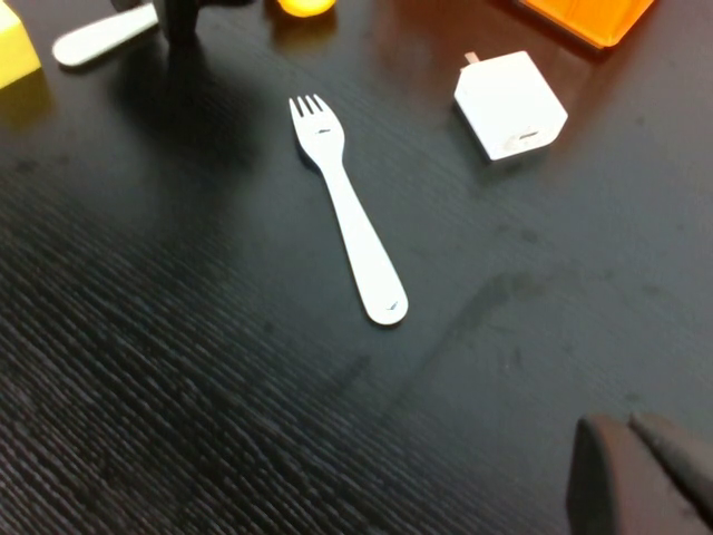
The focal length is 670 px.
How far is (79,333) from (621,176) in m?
0.319

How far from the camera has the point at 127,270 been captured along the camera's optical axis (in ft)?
1.144

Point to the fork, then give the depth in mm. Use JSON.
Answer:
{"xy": [348, 211], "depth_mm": 377}

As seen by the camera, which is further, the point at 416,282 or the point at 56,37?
the point at 56,37

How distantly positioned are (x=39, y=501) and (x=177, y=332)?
0.095 meters

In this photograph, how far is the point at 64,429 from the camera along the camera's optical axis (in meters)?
0.311

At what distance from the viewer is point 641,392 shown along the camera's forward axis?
0.351 m

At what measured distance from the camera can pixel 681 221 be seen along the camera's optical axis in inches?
15.86

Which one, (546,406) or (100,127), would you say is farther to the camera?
(100,127)

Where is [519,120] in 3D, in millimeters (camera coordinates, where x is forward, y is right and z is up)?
(390, 95, 93)

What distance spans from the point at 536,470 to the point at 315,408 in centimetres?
11.0

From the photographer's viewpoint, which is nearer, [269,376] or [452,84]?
[269,376]

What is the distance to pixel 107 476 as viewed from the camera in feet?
0.998

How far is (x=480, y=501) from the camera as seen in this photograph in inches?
12.48

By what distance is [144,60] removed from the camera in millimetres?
409

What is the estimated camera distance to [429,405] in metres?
0.335

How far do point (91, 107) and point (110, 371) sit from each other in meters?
0.160

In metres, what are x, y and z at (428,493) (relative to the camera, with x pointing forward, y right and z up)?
(0.316, 0.034, -0.098)
